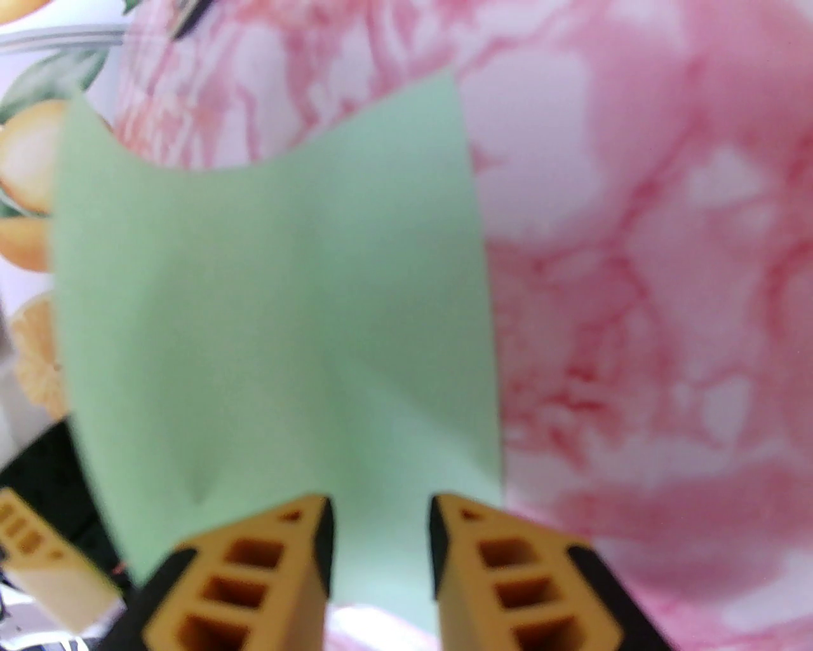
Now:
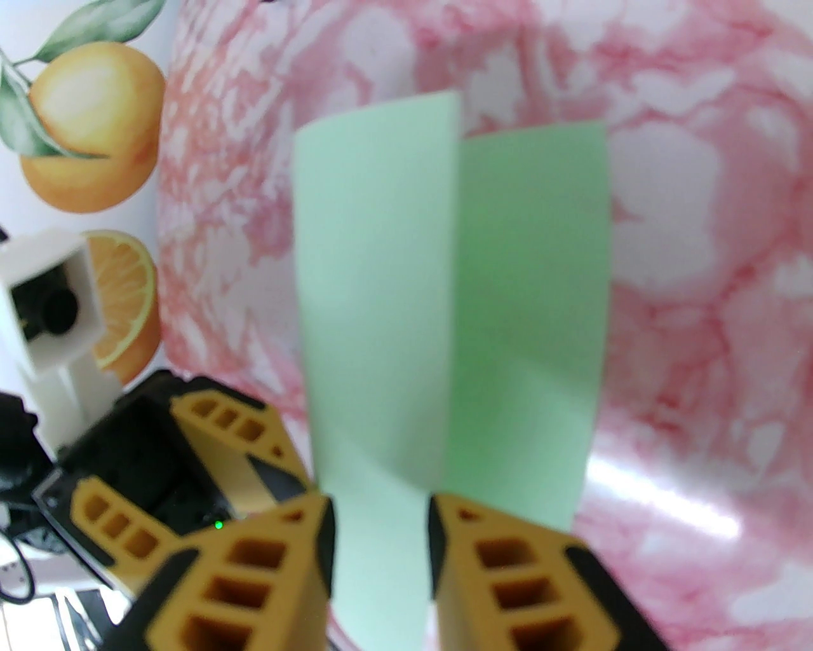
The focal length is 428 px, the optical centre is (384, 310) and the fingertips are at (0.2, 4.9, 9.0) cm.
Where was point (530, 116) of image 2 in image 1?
[382, 86]
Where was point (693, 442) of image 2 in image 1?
[627, 420]
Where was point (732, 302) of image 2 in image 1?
[638, 231]
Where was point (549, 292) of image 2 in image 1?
[423, 269]
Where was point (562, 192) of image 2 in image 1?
[419, 157]
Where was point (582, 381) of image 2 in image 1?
[476, 365]
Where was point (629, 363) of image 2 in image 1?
[523, 335]
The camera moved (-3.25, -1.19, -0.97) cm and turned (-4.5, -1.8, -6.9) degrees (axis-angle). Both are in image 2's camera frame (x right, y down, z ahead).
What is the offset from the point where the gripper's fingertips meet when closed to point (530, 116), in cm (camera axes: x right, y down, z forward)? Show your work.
Same point in image 1: (382, 86)
Lens distortion: too large to triangulate
Depth ≈ 11.1 cm
Right of the camera ≈ 4.3 cm
Down from the camera ≈ -5.7 cm
Offset = (right, down, depth) − fingertips = (4.3, -5.7, 11.1) − (0.2, 4.9, 9.0) = (4.1, -10.6, 2.1) cm
Would the fingertips close on that exact spot? no
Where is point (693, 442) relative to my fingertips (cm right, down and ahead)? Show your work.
Same point in image 1: (627, 420)
Lens distortion: too large to triangulate
Depth ≈ 8.4 cm
Right of the camera ≈ 8.2 cm
Down from the camera ≈ 3.5 cm
Offset = (right, down, depth) − fingertips = (8.2, 3.5, 8.4) − (0.2, 4.9, 9.0) = (8.0, -1.4, -0.6) cm
Would the fingertips close on that exact spot? no
